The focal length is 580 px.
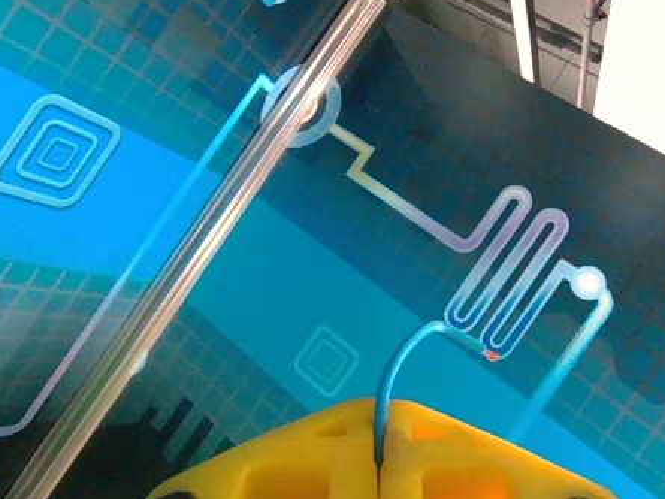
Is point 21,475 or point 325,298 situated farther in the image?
point 21,475

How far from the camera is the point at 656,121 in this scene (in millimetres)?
2951

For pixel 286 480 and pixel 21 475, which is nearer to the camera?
pixel 286 480

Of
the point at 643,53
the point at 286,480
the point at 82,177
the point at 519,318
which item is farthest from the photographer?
the point at 643,53

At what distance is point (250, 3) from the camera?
0.689m

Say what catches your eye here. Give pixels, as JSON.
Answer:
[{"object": "thin blue wire", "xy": [395, 369]}]

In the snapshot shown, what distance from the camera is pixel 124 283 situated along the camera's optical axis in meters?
0.828

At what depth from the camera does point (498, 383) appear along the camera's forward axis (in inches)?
27.81

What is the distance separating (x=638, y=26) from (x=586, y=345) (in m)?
2.302

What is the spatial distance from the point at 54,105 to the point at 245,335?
40.0 centimetres

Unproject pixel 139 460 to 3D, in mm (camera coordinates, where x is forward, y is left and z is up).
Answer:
(879, 279, -307)

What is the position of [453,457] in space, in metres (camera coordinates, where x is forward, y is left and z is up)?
(0.072, -0.015, -0.025)

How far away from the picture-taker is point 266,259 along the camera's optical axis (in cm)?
84.4

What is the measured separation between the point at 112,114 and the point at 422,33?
1.402 feet

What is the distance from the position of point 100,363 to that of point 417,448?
2.932 ft

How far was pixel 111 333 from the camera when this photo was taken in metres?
0.874

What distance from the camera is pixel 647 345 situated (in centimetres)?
64.9

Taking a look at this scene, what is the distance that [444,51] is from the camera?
2.569 feet
